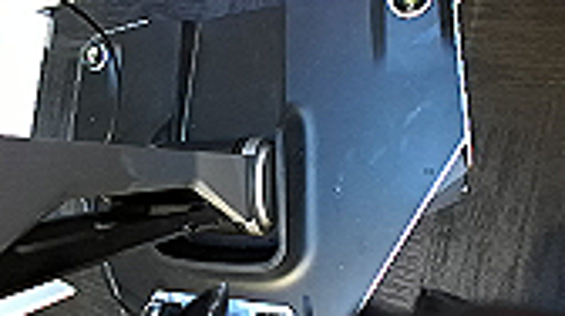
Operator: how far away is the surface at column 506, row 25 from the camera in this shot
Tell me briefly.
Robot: Roughly 564 mm from the viewpoint.
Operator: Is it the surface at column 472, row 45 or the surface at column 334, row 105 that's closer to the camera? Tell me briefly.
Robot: Going with the surface at column 334, row 105.
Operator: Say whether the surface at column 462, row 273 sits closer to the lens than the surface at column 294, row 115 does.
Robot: no
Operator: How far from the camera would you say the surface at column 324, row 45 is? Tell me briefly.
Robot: Estimated at 422 mm.
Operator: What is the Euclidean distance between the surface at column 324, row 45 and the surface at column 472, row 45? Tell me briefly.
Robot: About 367 mm.
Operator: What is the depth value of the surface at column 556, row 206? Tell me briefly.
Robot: Roughly 533 mm from the viewpoint.
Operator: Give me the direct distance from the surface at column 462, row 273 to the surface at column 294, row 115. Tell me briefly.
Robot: 475 mm
